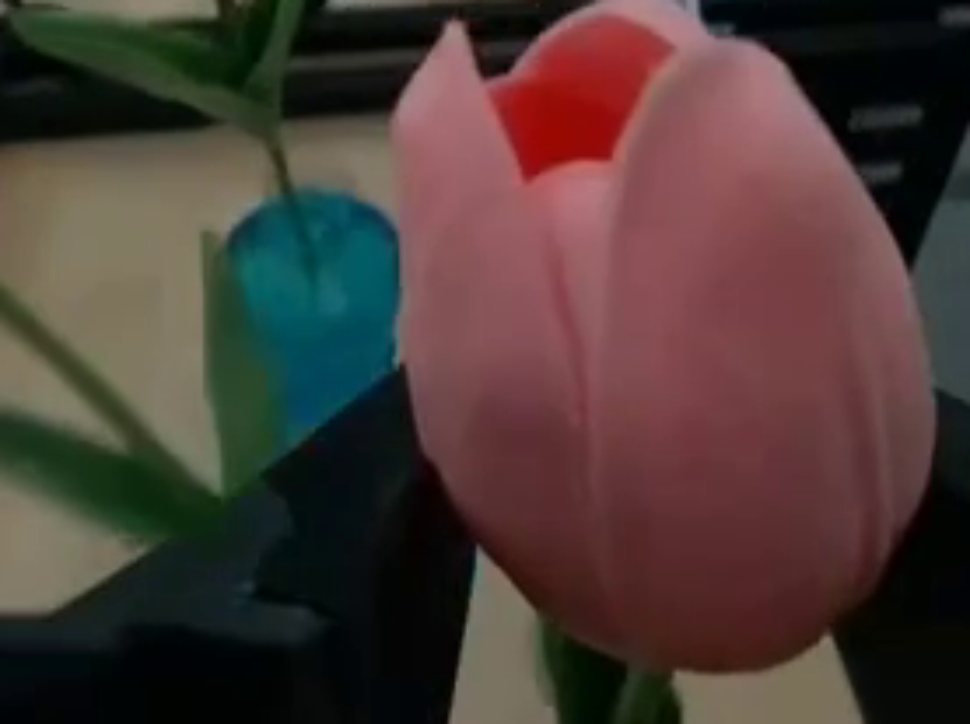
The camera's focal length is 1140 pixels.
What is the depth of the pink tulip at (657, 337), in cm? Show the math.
Actual size ≈ 3.5 cm
Edge pixels: (411, 377), (912, 297)
Size in pixels = √((912 − 411)² + (377 − 297)²) = 507 px
Depth = focal length × actual size ÷ size in pixels = 1140 × 3.5 ÷ 507 = 7.9 cm
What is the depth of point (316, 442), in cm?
8.1
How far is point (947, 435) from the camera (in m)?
0.082
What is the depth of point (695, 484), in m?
0.074
